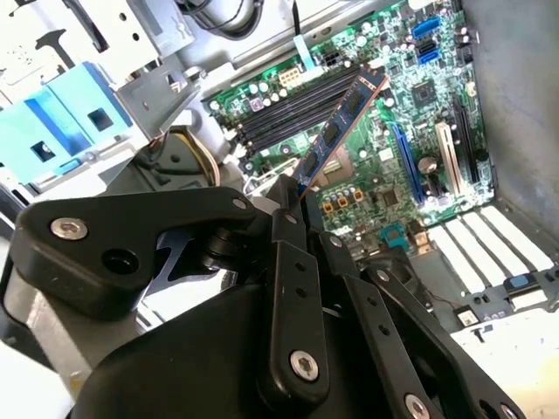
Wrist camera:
**Question:** which one closer to camera, the ram @ (336, 132) or the motherboard @ (411, 113)?
[a] the ram
[b] the motherboard
**Answer:** a

**Question:** Is the gap between the camera and the surface at (133, 227) smaller than 6 centimetres?
[a] No
[b] Yes
**Answer:** a

**Question:** how far is the motherboard @ (411, 113) from the ram @ (336, 132) in real life
[a] 23.4 centimetres
[b] 11.7 centimetres
**Answer:** a

**Question:** Estimate how far from the lens the surface at (234, 114) is.
[a] 76.8 centimetres
[b] 23.0 centimetres
[c] 51.4 centimetres
[d] 34.4 centimetres
**Answer:** d

**Question:** Estimate the real-world distance between the surface at (224, 37) and the surface at (133, 227).
[a] 134.6 centimetres
[b] 62.8 centimetres
[c] 288.5 centimetres
[d] 29.3 centimetres
**Answer:** d

**Question:** What's the camera depth reading for the surface at (464, 305)?
[a] 31.0 centimetres
[b] 49.1 centimetres
**Answer:** a

**Question:** Say the depth of the surface at (383, 235).
[a] 41.4 centimetres
[b] 73.8 centimetres
[c] 23.3 centimetres
**Answer:** a

**Question:** Is the surface at (224, 37) less than 60 centimetres from the camera?
[a] No
[b] Yes
**Answer:** b

